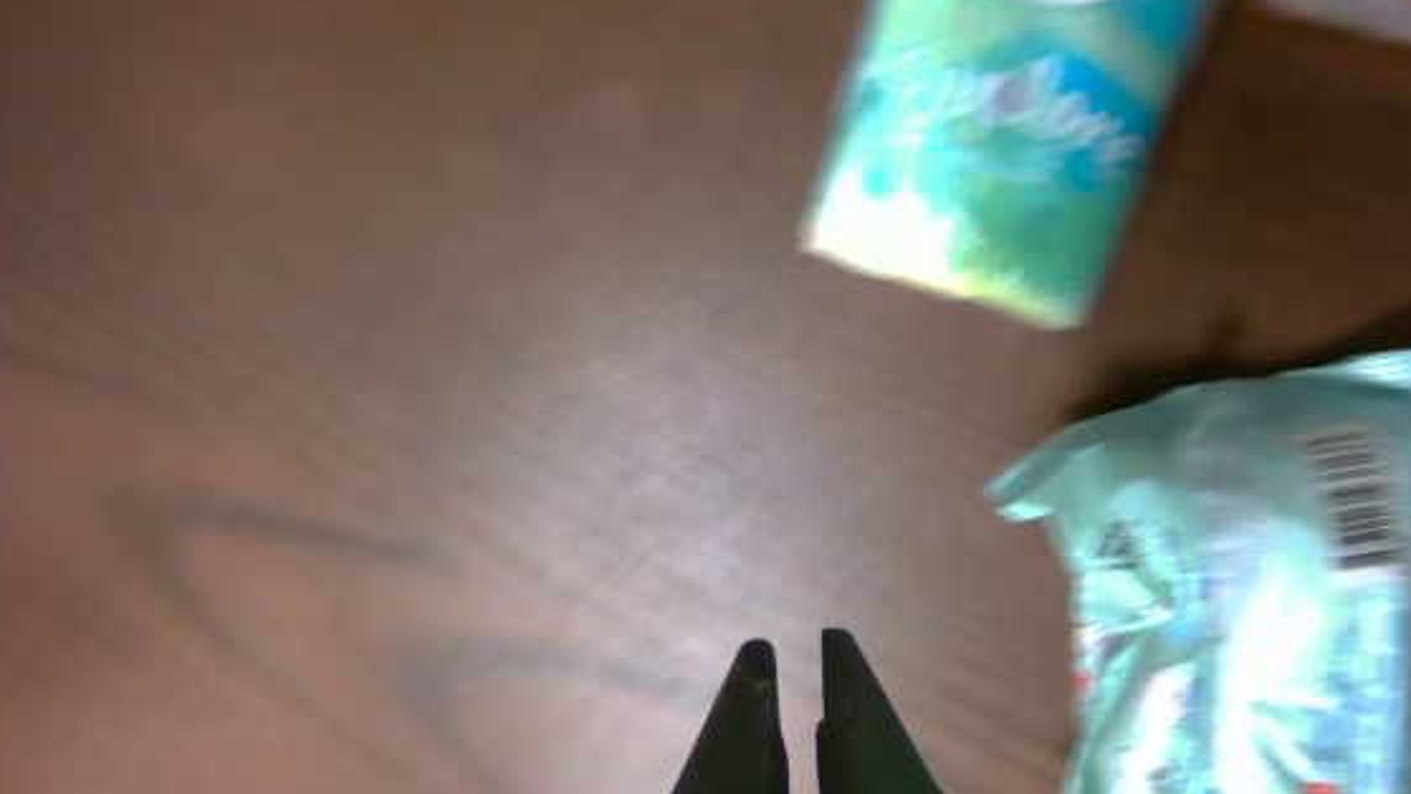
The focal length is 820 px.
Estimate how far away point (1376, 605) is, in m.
0.143
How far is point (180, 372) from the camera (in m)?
0.223
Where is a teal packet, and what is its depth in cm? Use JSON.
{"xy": [1025, 41], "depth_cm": 13.4}
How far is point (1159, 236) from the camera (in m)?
0.161
